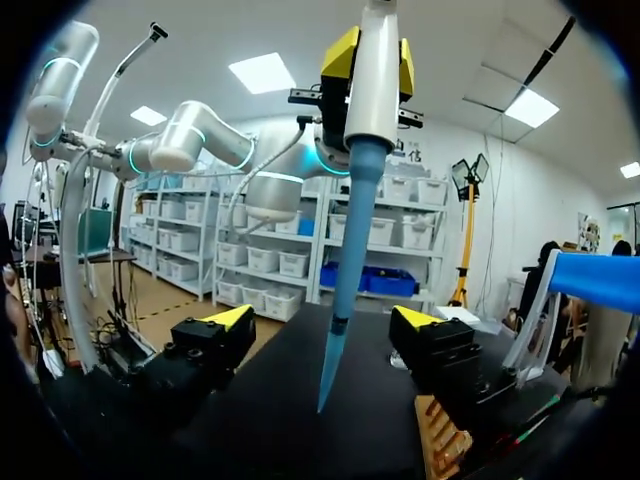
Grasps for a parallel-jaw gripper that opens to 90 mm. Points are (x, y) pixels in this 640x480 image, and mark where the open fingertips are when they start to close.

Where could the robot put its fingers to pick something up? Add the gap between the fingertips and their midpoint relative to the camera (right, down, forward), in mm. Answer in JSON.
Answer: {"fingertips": [[297, 389], [346, 387]], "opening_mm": 30, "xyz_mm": [-1, 92, 100]}

